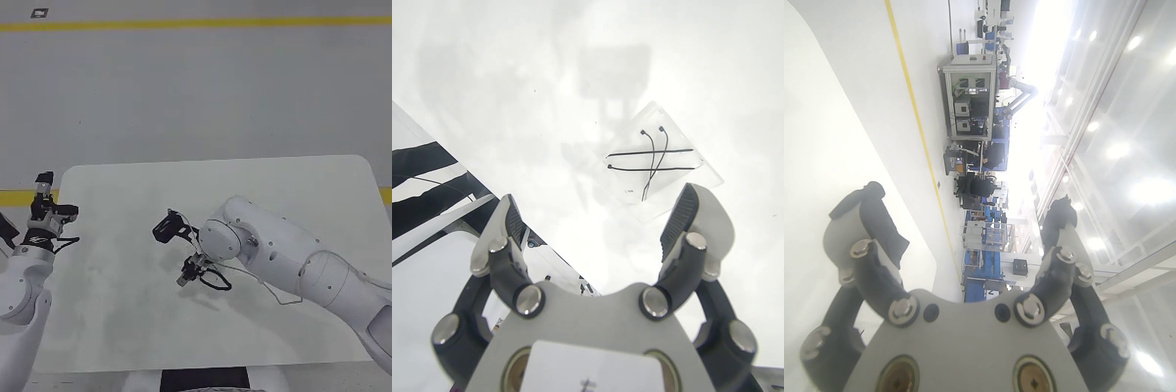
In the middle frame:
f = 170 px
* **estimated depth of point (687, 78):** 5.5 inches
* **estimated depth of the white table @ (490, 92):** 7.8 inches
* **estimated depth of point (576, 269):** 14.5 inches
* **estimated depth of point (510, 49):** 6.5 inches
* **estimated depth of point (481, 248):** 3.3 inches
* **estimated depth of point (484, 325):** 2.9 inches
